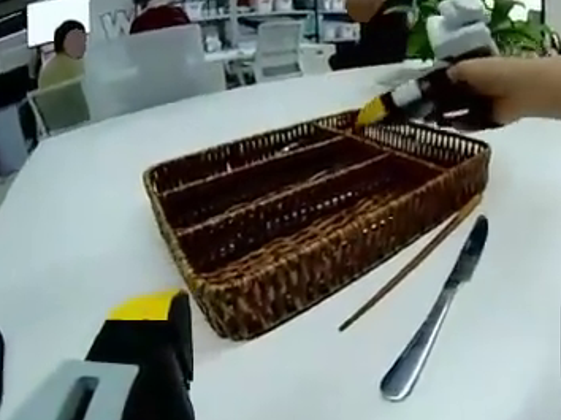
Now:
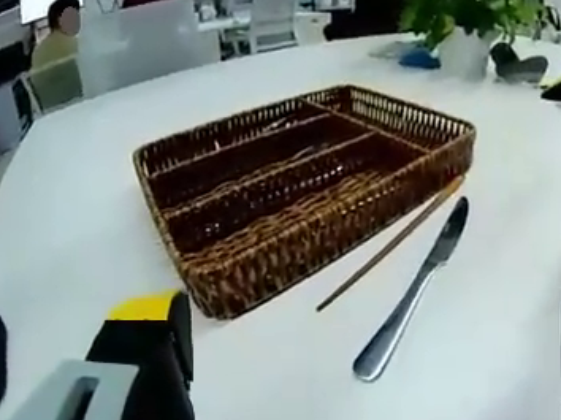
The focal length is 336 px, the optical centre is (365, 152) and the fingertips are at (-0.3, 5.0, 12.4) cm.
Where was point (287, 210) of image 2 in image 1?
[304, 230]
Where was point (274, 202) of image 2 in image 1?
[291, 223]
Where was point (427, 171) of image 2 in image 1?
[446, 189]
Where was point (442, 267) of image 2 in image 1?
[465, 284]
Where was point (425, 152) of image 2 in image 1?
[442, 171]
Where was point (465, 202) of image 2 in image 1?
[484, 220]
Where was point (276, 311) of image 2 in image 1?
[296, 331]
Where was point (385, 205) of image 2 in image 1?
[405, 224]
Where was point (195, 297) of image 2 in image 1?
[210, 316]
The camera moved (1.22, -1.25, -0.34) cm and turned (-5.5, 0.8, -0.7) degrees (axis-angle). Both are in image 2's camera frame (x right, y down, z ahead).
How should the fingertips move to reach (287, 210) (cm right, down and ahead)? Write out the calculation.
Match in image 1: (304, 230)
Lens distortion: too large to triangulate
Depth by eye: about 31.7 cm
Right of the camera: about -7.5 cm
Down from the camera: about 5.6 cm
Offset = (right, down, depth) - fingertips = (-7.5, 5.6, 31.7) - (-0.3, 5.0, 12.4) = (-7.2, 0.6, 19.3) cm
Would closing now pinch that exact spot? no
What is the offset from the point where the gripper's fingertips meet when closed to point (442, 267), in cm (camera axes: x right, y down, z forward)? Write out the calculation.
Match in image 1: (465, 284)
Lens distortion: too large to triangulate
Depth by eye: about 25.8 cm
Right of the camera: about 6.3 cm
Down from the camera: about 9.3 cm
Offset = (right, down, depth) - fingertips = (6.3, 9.3, 25.8) - (-0.3, 5.0, 12.4) = (6.6, 4.3, 13.4) cm
Would closing now pinch that exact spot? no
